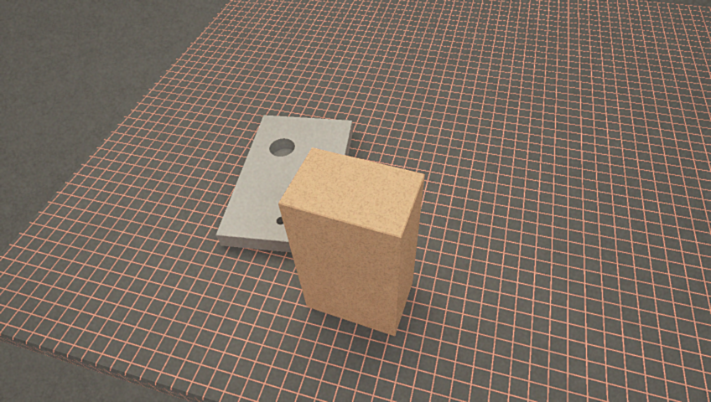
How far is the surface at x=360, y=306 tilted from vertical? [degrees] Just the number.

0

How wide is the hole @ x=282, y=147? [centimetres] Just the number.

3.1

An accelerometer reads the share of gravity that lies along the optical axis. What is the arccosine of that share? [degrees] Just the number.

39

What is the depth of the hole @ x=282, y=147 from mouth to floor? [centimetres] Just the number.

1.8

